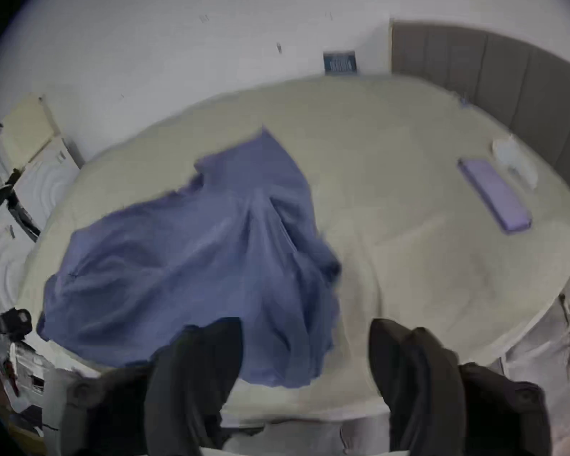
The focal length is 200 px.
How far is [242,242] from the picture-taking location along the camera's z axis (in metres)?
0.253

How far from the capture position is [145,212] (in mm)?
312

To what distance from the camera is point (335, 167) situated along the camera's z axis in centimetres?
32.1

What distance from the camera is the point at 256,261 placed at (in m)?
0.233

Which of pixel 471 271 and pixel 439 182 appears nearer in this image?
pixel 471 271

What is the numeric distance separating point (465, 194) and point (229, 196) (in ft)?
1.235

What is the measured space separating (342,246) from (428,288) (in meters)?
0.111

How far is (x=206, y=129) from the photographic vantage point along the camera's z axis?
587 millimetres

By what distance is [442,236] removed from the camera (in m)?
0.208

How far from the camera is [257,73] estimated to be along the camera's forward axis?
88.3 centimetres

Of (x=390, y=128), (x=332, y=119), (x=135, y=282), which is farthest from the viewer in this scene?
(x=332, y=119)

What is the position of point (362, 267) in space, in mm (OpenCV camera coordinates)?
(85, 43, 210)

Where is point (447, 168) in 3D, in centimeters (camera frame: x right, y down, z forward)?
(29.1, -11.1, 27.9)

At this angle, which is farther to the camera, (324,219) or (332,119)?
(332,119)

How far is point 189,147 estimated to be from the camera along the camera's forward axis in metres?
0.507

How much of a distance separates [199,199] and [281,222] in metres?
0.147

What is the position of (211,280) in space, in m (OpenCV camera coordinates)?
(-0.091, 0.063, 0.236)

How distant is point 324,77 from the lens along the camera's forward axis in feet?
2.947

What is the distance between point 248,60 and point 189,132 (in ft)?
1.934

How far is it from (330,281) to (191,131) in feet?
2.244

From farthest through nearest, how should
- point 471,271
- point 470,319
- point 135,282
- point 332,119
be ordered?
point 332,119 > point 135,282 > point 471,271 > point 470,319

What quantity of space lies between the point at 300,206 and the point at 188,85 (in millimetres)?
1123

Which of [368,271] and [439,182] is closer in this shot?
[368,271]
